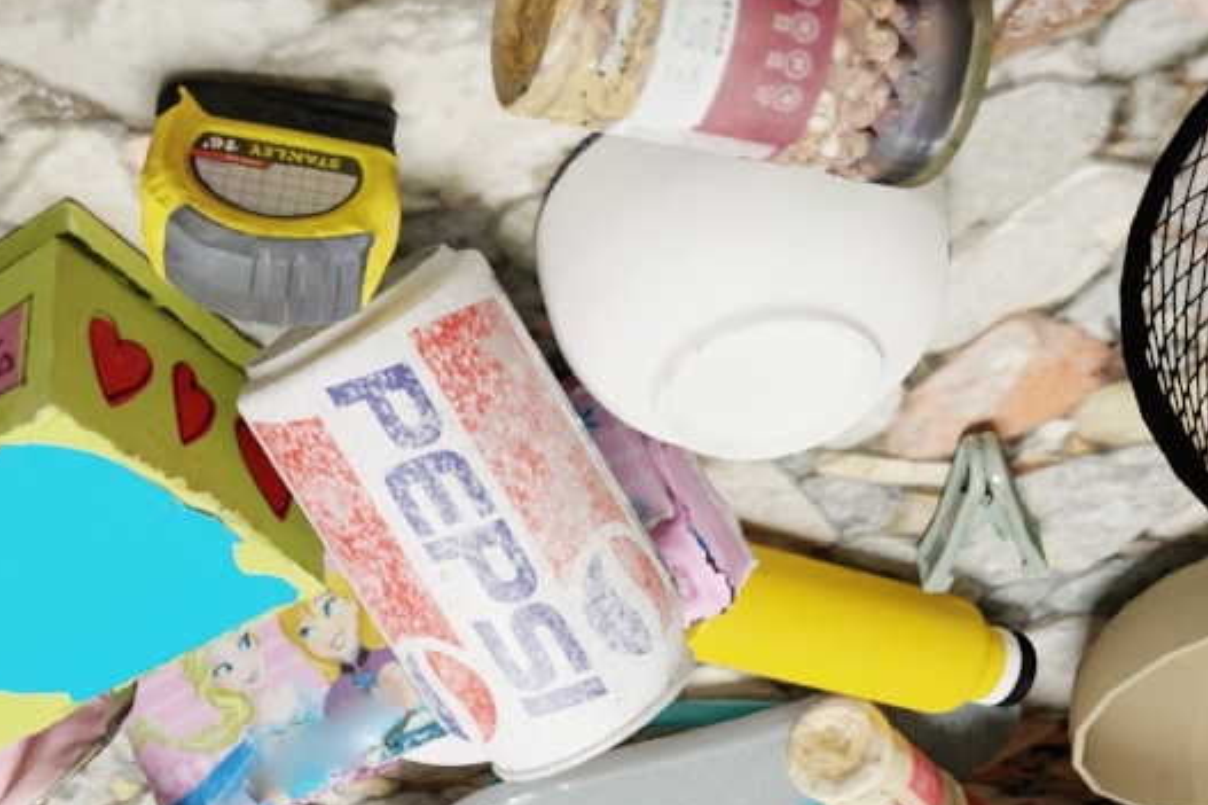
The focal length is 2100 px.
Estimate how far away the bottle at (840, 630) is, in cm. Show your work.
Endpoints: (709, 619), (1024, 696)
Actual span: about 11.4 cm
Span in pixels = sqrt((1024 - 709)^2 + (696 - 619)^2) = 324 px
Distance = focal length * actual span / span in pixels = 2100 * 11.4 / 324 = 73.9 cm
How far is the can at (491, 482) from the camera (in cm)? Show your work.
Endpoints: (350, 316), (610, 748)
Actual span: about 14.0 cm
Span in pixels = sqrt((610 - 350)^2 + (748 - 316)^2) = 504 px
Distance = focal length * actual span / span in pixels = 2100 * 14.0 / 504 = 58.3 cm
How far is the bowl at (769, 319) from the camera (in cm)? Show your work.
Endpoints: (538, 285), (948, 285)
Actual span: about 11.1 cm
Span in pixels = 948 - 538 = 410 px
Distance = focal length * actual span / span in pixels = 2100 * 11.1 / 410 = 56.9 cm
